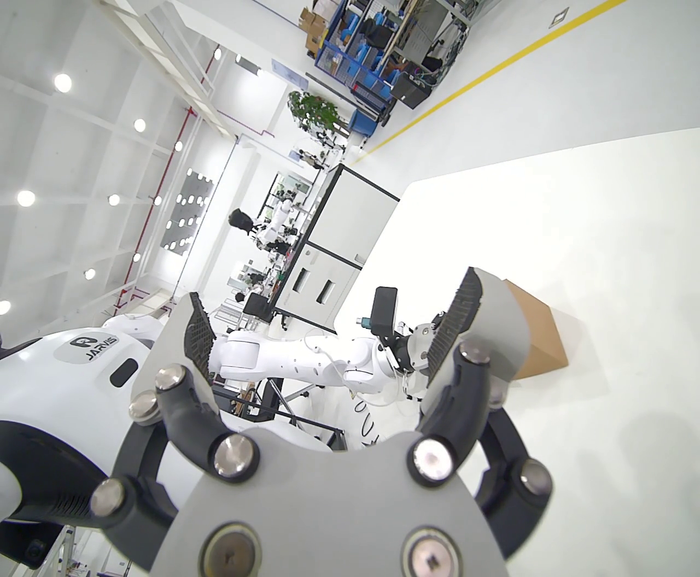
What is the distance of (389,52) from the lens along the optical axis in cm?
345.4

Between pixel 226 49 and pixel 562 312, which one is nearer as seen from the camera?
pixel 562 312

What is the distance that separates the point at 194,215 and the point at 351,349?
652.2 centimetres

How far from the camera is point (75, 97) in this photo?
3.08 metres

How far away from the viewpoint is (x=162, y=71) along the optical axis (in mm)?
4150

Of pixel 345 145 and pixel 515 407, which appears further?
pixel 345 145

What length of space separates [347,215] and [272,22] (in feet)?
16.44

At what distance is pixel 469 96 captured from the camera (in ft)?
7.98

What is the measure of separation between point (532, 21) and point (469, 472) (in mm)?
3253

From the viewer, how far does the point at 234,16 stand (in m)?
3.87

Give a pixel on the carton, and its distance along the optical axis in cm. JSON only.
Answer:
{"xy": [539, 333], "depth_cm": 28.7}

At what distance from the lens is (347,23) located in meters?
4.45

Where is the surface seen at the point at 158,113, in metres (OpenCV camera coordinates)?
(-3.381, -3.104, 4.662)

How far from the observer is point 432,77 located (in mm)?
3505

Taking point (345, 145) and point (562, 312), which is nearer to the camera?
point (562, 312)

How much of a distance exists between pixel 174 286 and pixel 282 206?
16.540 ft

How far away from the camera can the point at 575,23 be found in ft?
4.72

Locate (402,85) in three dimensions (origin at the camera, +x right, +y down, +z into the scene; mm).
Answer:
(896, -2761, 3569)
